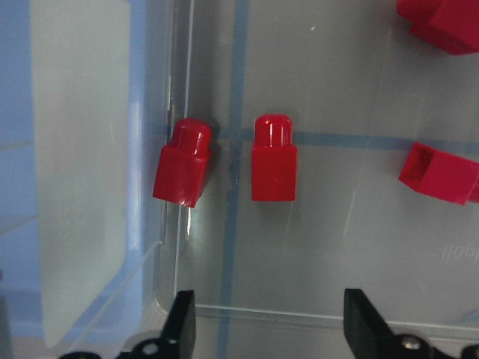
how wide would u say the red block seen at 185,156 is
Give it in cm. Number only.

3.3

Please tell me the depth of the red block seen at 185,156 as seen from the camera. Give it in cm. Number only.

23.4

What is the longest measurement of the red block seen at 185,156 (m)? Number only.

0.060

